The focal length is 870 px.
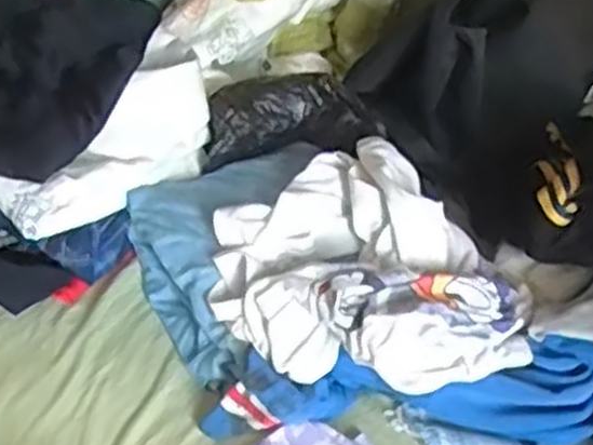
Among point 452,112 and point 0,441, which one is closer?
point 0,441

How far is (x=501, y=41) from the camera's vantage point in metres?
0.853

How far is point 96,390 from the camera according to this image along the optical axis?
67.8 cm

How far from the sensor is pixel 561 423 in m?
0.670

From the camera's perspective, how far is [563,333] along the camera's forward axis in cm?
67.1

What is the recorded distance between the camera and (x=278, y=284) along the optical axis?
0.667m

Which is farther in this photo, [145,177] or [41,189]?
[145,177]

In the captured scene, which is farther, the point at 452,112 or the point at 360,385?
the point at 452,112

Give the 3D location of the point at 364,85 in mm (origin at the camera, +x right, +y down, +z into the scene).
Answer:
(69, -139, 895)

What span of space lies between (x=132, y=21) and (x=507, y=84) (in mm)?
363

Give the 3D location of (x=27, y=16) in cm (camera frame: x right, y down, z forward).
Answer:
(-24.5, -18.8, 78.1)

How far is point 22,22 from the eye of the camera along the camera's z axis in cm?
77.3

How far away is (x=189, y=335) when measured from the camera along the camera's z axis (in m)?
0.723

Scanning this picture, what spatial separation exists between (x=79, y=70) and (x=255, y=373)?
1.042 feet

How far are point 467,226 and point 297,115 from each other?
217mm

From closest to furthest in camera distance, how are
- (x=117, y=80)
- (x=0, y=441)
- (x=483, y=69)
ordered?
(x=0, y=441) < (x=117, y=80) < (x=483, y=69)

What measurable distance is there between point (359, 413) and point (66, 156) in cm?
32.2

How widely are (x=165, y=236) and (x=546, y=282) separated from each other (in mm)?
329

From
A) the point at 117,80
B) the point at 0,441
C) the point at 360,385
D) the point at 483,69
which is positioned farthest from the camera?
the point at 483,69

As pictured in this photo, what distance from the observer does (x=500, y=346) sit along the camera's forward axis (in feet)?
2.208

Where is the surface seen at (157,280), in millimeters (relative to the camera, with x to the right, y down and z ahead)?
(-124, 51, 761)

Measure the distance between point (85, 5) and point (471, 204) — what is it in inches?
16.94

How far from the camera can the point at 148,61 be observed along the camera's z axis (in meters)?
0.818
